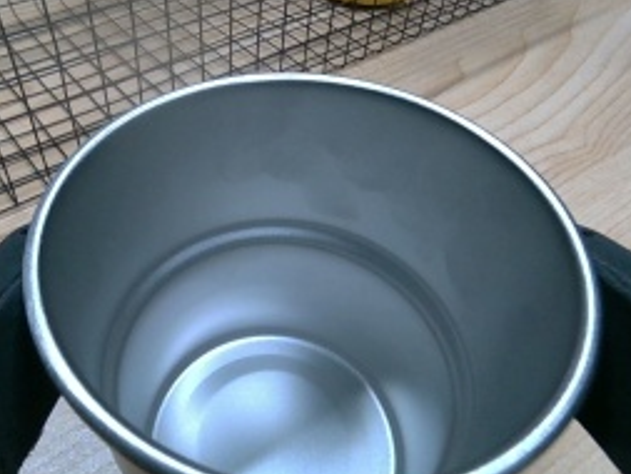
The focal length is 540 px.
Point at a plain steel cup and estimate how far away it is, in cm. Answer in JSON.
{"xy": [313, 298], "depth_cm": 12.6}
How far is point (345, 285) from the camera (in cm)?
12.1
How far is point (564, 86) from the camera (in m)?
0.256
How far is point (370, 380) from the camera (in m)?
0.124
